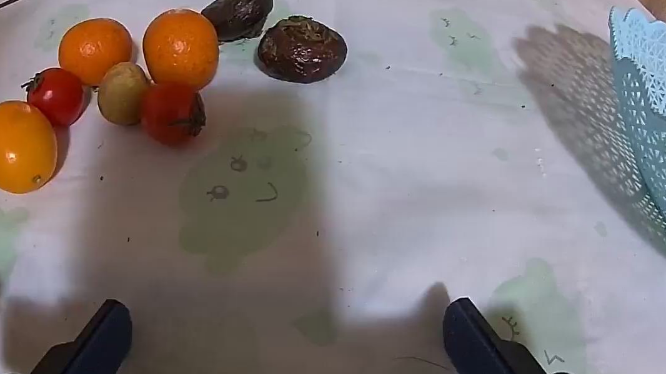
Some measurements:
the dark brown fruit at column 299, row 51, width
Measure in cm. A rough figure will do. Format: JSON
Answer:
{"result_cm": 4}
